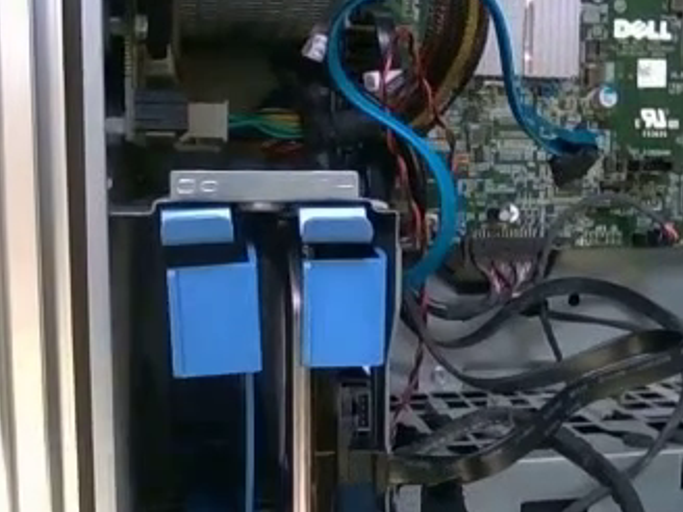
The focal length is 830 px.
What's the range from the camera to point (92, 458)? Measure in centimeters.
Estimated at 18.1 cm.
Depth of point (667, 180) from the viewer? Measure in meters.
Approximately 0.358 m.
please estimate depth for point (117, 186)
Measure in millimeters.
The camera is 185 mm from point (117, 186).
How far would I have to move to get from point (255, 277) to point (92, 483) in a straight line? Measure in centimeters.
I'd say 5.9 cm.
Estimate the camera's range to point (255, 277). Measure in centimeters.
About 19.4 cm.
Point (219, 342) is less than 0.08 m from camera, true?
no
